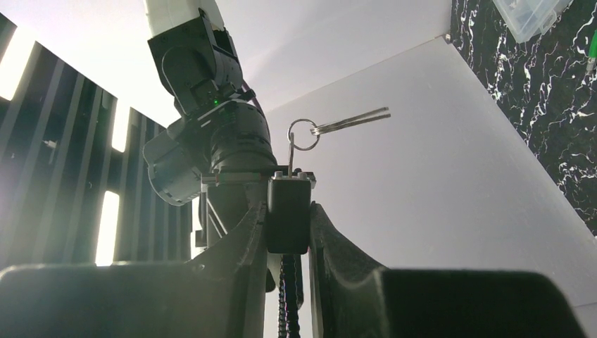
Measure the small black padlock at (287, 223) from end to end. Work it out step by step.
Actual span ≈ 3.2 cm
Endpoints: (287, 253), (288, 177)
Span in the image = √((288 - 287)² + (253 - 177)²) = 76 px
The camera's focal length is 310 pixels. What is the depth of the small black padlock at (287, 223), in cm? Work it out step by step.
Distance = focal length × actual span / span in the image = 310 × 3.2 / 76 = 13.1 cm
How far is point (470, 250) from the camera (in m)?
0.685
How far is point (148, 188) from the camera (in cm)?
271.5
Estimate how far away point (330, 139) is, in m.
0.953
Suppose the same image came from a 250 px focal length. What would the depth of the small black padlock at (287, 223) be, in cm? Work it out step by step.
Distance = focal length × actual span / span in the image = 250 × 3.2 / 76 = 10.5 cm
